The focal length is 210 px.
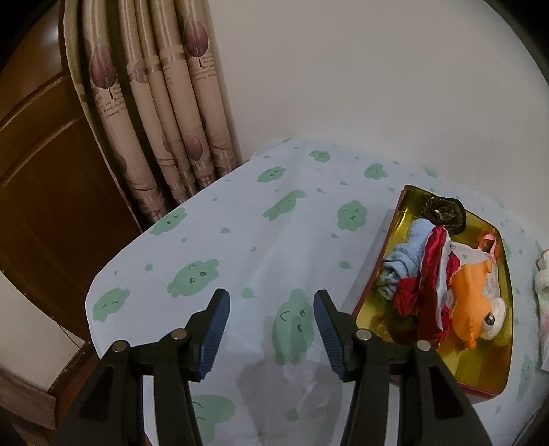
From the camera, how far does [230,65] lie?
1.555 ft

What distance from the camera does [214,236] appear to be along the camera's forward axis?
26.9 cm

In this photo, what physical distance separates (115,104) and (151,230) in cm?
38.6

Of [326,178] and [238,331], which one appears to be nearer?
[238,331]

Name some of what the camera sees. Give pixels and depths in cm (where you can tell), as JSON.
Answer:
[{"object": "orange plush toy", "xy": [470, 302]}, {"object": "blue cloth", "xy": [408, 254], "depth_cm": 16.9}, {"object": "wooden door", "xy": [45, 189]}, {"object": "gold-lined red tin", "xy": [377, 264], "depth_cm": 16.2}, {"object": "beige curtain", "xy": [154, 120], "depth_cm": 45.5}, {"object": "red cloth", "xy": [432, 281]}]

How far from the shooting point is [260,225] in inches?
10.94

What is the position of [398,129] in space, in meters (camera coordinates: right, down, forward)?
(0.274, -0.230, 0.349)

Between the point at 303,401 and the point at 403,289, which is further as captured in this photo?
the point at 403,289

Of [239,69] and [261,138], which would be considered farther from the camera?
[261,138]

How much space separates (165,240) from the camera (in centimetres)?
26.9

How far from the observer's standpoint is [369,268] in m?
0.217

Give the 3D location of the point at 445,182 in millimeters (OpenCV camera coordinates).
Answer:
(368, -113, 321)

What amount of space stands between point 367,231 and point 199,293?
21.8 cm

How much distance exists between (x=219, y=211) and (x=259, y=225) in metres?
0.075

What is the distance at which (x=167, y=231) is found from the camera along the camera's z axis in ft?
0.934

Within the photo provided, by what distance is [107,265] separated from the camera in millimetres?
248

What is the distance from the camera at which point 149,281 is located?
0.721 ft

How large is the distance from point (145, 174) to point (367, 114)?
1.940ft
